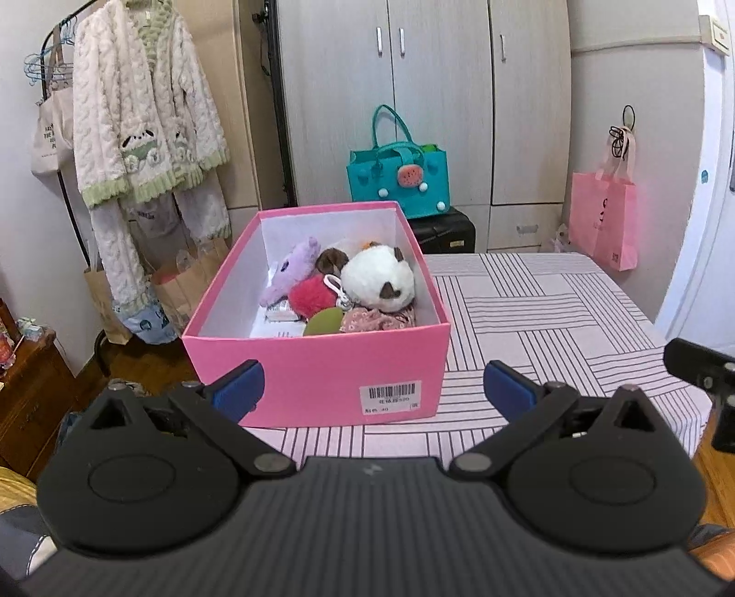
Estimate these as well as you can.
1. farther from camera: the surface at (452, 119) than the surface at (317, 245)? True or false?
True.
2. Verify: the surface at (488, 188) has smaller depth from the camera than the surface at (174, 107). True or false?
False.
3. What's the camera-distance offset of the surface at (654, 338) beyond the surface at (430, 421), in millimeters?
Around 55 mm.
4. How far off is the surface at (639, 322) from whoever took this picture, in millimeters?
Around 378 mm.
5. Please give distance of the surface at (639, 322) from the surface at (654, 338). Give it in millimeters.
Around 38 mm.
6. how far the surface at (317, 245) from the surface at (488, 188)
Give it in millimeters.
Around 976 mm.
